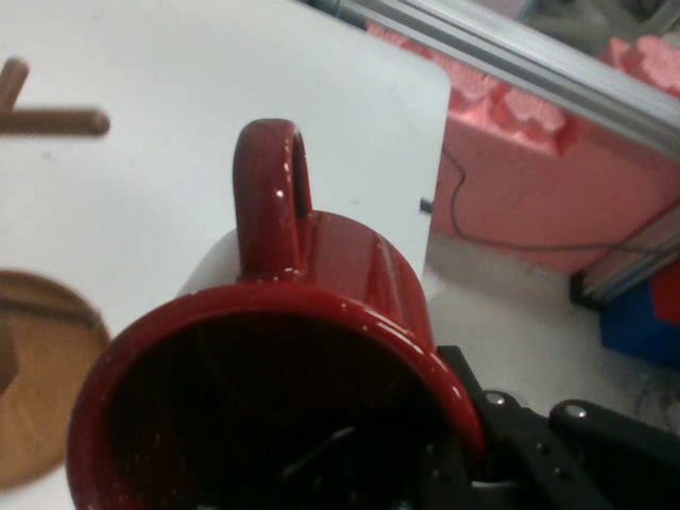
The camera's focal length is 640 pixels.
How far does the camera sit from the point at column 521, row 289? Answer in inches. roughly 53.9 inches
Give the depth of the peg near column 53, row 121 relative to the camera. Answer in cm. roughly 18.2 centimetres
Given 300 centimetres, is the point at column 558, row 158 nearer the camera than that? yes
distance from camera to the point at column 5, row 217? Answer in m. roughly 0.475 metres
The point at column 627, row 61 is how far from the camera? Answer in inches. roughly 42.3 inches
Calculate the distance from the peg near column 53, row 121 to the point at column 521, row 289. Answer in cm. roughly 127.9 centimetres
